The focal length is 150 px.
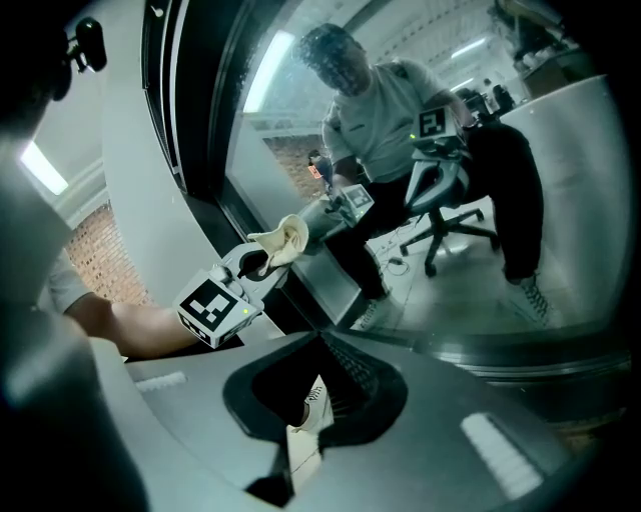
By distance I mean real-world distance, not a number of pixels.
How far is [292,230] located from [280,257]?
0.049m

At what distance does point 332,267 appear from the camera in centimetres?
75.4

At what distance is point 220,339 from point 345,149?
732 mm

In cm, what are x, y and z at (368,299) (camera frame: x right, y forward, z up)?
(25.4, 78.6, -22.7)

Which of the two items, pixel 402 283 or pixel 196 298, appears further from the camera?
pixel 402 283

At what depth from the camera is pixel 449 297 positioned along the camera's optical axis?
52.1cm

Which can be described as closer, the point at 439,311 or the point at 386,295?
the point at 439,311

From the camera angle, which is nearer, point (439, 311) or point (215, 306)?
point (215, 306)

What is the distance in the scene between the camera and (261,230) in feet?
1.903

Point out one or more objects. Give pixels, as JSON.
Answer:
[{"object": "swivel chair", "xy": [441, 200]}]

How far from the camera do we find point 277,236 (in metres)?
0.220

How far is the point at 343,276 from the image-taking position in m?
0.789

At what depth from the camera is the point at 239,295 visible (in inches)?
7.52

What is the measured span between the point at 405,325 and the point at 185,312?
70.5 cm

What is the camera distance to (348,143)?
53.8 centimetres

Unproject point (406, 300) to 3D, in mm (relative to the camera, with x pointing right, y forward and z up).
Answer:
(423, 683, -214)

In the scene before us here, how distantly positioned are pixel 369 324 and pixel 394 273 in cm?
41.0

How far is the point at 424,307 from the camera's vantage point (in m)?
0.576
